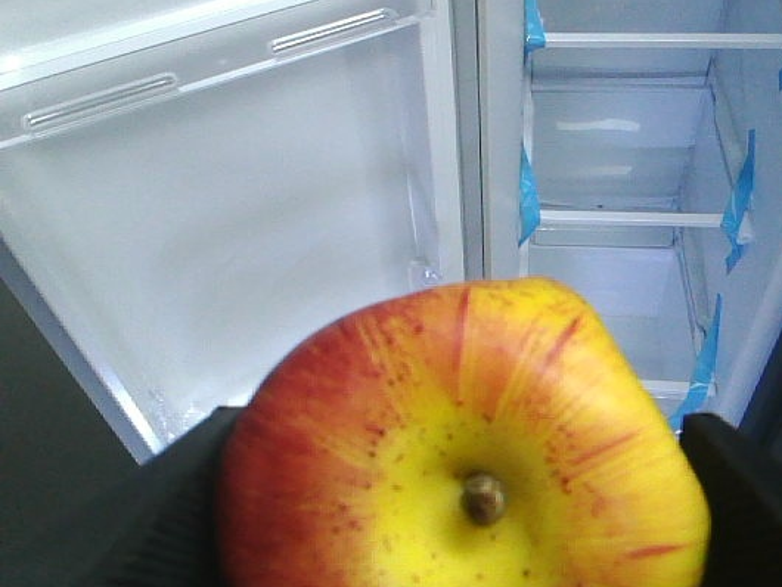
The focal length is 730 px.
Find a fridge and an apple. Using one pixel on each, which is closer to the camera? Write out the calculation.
Fridge: at (257, 145), depth ≈ 52.8 cm
Apple: at (458, 480), depth ≈ 9.6 cm
Comparison: 9.6 < 52.8
Closer: apple
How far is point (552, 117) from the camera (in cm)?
121.5
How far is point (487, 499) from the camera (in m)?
0.095
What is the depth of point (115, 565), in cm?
7.3
